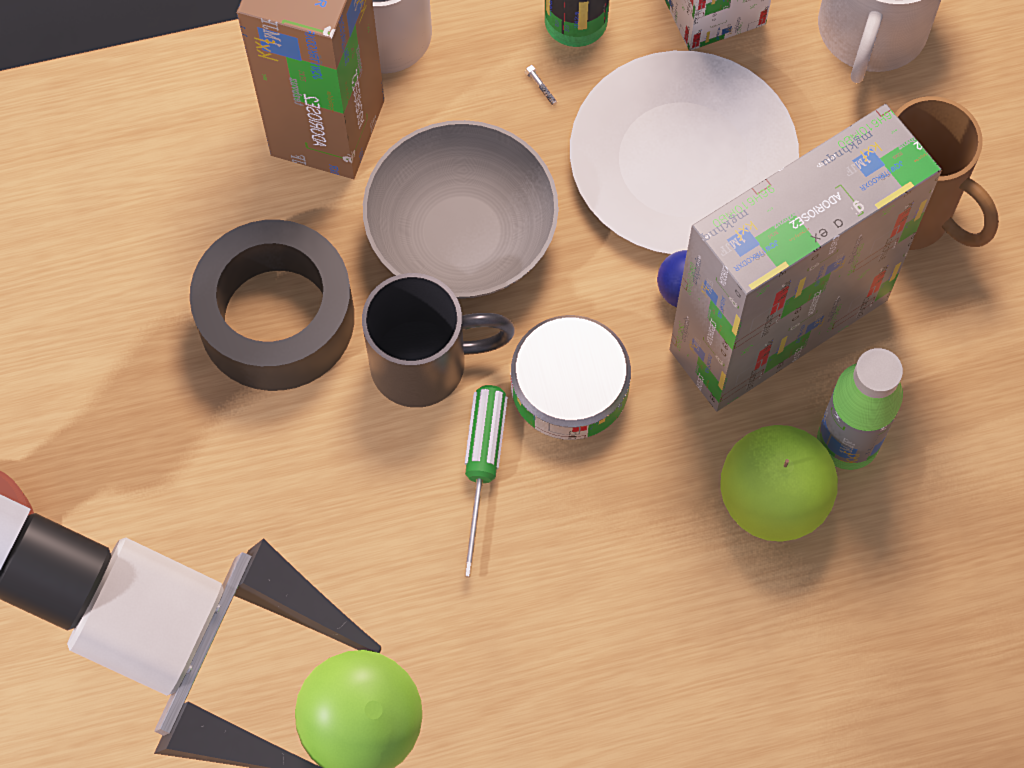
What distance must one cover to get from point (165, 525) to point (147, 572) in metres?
0.413

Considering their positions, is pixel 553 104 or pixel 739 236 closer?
pixel 739 236

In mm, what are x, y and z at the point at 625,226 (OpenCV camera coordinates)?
(83, -116, 1529)

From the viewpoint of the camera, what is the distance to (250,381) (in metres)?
1.488

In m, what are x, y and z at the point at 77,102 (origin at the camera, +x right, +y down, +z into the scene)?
(-0.330, -0.214, 1.585)

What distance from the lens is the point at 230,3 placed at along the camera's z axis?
256.7cm

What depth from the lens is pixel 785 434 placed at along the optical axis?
1.415 m

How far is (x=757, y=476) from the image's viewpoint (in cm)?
140.1

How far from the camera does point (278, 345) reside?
146.0 cm

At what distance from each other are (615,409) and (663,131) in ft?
0.781

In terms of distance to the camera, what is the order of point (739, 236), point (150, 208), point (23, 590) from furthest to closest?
point (150, 208), point (739, 236), point (23, 590)

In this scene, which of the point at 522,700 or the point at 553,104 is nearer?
the point at 522,700

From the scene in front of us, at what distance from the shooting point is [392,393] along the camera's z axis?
1480 mm

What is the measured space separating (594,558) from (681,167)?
310mm

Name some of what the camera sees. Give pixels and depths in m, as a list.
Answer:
- bowl (461, 206): 1.548 m
- mug (876, 32): 1.510 m

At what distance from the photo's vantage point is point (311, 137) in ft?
4.973

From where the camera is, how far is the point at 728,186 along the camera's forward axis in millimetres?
1553

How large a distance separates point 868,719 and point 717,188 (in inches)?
16.06
